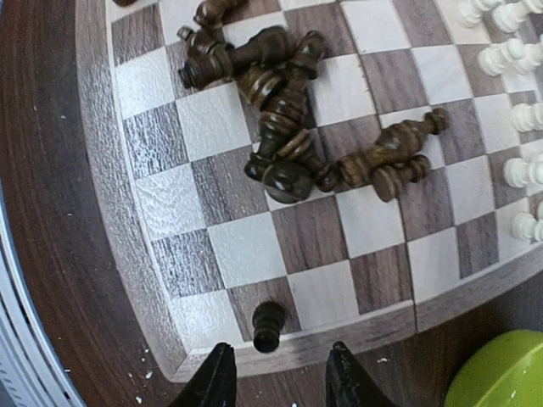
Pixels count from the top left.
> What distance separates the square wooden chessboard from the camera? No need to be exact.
13 cm
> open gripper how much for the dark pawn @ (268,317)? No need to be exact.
1 cm
